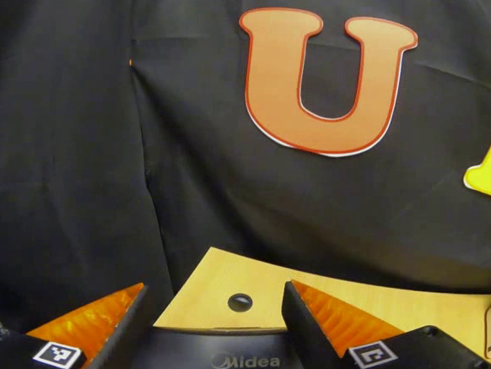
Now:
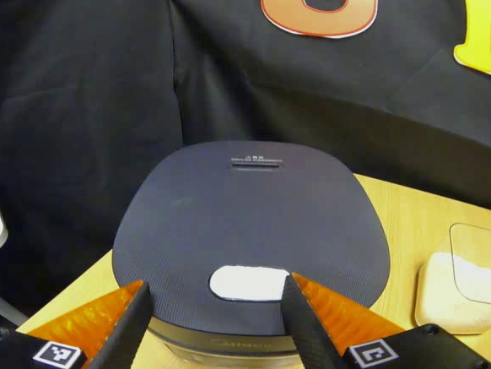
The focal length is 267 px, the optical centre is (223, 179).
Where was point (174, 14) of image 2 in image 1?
[139, 94]
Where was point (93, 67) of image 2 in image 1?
[54, 162]
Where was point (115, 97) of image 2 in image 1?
[83, 193]
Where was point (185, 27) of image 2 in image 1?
[154, 111]
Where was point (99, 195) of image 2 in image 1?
[80, 281]
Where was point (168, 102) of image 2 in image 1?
[140, 194]
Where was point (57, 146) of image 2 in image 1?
[31, 242]
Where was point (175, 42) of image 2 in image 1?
[143, 128]
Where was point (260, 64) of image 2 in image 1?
[241, 174]
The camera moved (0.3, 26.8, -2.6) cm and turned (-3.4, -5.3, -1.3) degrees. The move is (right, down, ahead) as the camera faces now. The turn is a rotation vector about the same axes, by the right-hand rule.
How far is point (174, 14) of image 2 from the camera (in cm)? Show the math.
Match in image 1: (139, 94)
Lens distortion: too large to triangulate
Depth ~ 63.7 cm
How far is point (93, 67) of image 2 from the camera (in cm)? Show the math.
Match in image 1: (54, 162)
Lens distortion: too large to triangulate
Depth ~ 62.9 cm
